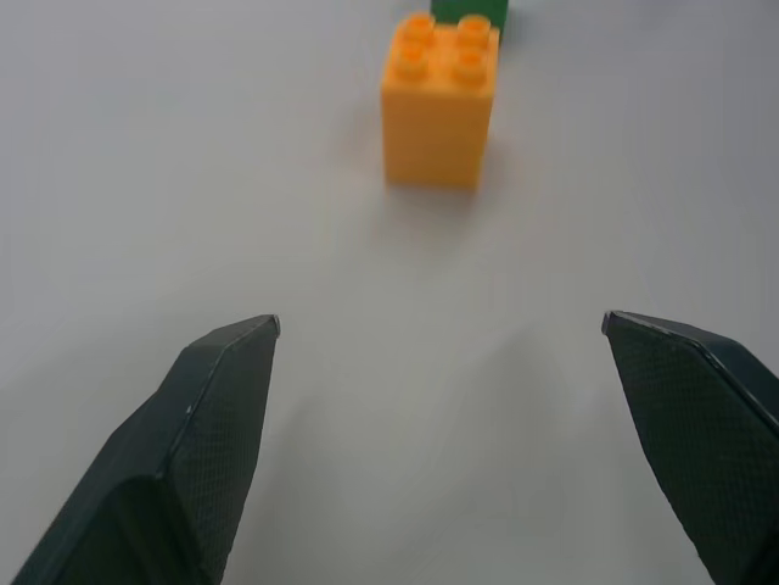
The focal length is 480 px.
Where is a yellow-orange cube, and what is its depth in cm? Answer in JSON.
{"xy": [440, 79], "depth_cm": 13.3}
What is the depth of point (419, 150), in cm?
14.7
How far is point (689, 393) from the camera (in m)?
0.07
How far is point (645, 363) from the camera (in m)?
0.09
